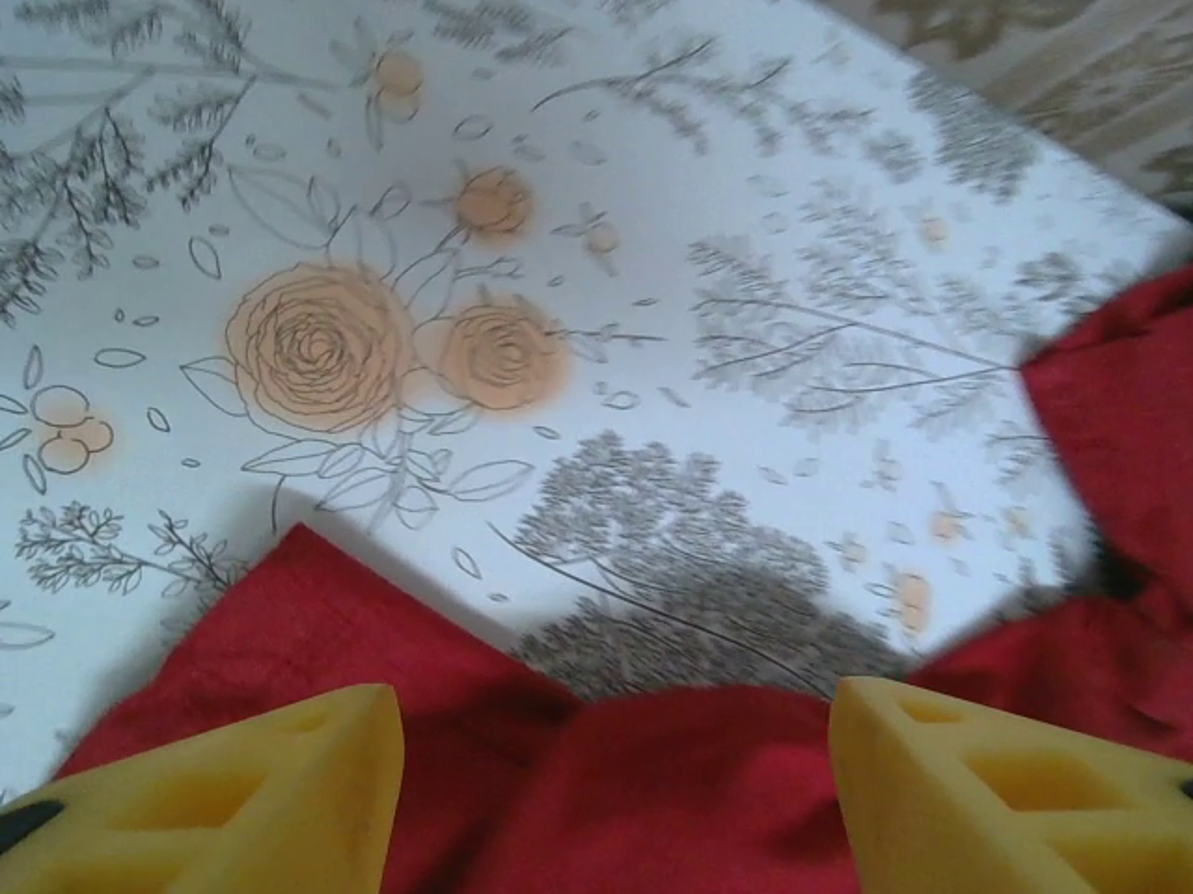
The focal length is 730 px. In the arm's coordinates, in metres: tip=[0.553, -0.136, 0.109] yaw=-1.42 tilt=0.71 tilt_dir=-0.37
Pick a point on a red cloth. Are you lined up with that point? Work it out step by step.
Red cloth: at (685, 790)
Going straight down, the gripper lands at: (484, 649)
Gap right in the picture: about 0.036 m
Gap up in the picture: about -0.029 m
Picture right, in the arm's axes = (cos(yaw), sin(yaw)) = (cos(-1.42), sin(-1.42)) = (0.150, -0.989)
Picture up, in the arm's axes = (-sin(yaw), cos(yaw)) = (0.989, 0.150)
Move = gap right * picture right + gap up * picture up = 0.036 * (0.150, -0.989) + (-0.029) * (0.989, 0.150) = (-0.023, -0.040) m
Target = tip + move = (0.553, -0.136) + (-0.023, -0.040) = (0.530, -0.176) m
Length of the move = sqrt((-0.023)^2 + (-0.040)^2) = 0.046 m
Lined up (within 0.02 m)? 0.046 >= 0.02, so no
